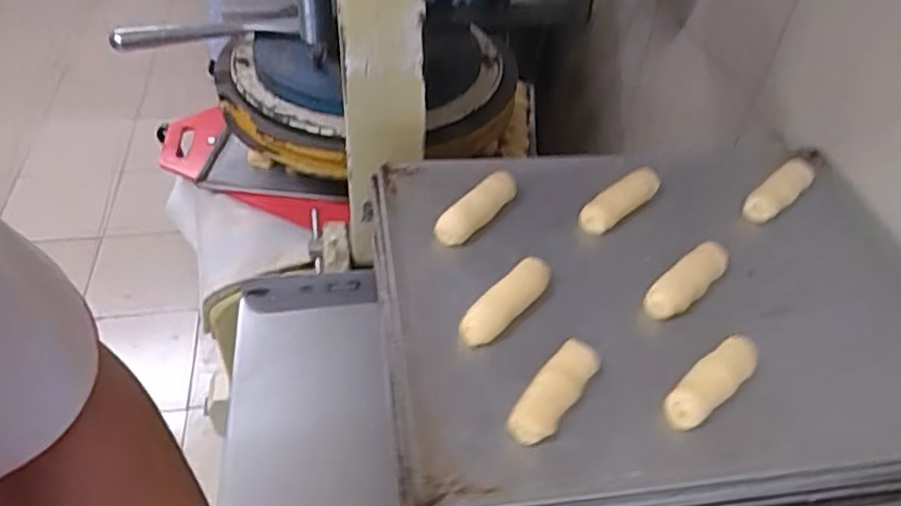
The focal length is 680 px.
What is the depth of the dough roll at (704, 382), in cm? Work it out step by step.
Endpoints: (667, 420), (754, 343)
Physical size ~ 8.3 cm
Size in the image = sqrt((754 - 667)**2 + (420 - 343)**2) = 116 px
Distance from the camera = focal length * physical size / size in the image = 680 * 8.3 / 116 = 48.7 cm
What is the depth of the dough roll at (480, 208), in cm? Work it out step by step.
Endpoints: (437, 240), (513, 177)
Physical size ~ 8.5 cm
Size in the image = sqrt((513 - 437)**2 + (240 - 177)**2) = 99 px
Distance from the camera = focal length * physical size / size in the image = 680 * 8.5 / 99 = 58.4 cm
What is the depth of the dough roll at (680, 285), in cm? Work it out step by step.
Endpoints: (647, 315), (724, 248)
Physical size ~ 8.3 cm
Size in the image = sqrt((724 - 647)**2 + (315 - 248)**2) = 102 px
Distance from the camera = focal length * physical size / size in the image = 680 * 8.3 / 102 = 55.3 cm
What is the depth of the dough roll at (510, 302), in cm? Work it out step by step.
Endpoints: (463, 342), (546, 263)
Physical size ~ 8.8 cm
Size in the image = sqrt((546 - 463)**2 + (342 - 263)**2) = 115 px
Distance from the camera = focal length * physical size / size in the image = 680 * 8.8 / 115 = 52.0 cm
